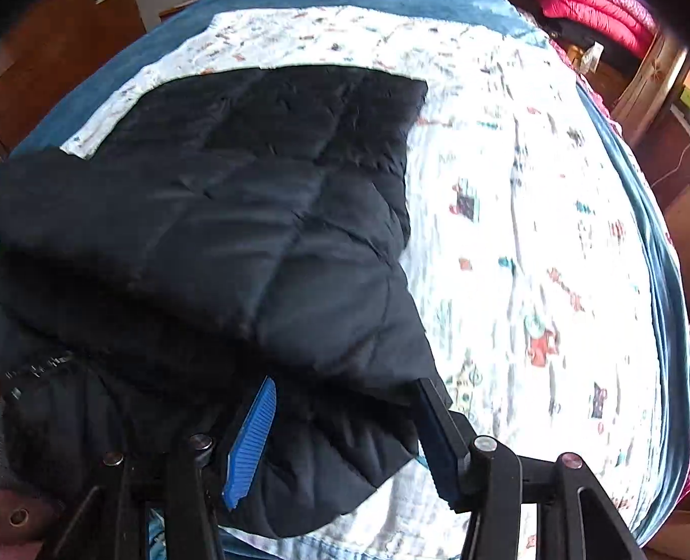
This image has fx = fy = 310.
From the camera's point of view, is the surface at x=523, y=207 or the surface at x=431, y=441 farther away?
It's the surface at x=523, y=207.
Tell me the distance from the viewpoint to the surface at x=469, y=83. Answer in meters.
I'd say 0.387 m.
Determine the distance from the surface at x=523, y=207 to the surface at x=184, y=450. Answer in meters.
Just about 0.313 m.
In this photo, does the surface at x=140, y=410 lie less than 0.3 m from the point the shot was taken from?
Yes.
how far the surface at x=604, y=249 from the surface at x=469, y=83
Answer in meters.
Best guess: 0.321 m.
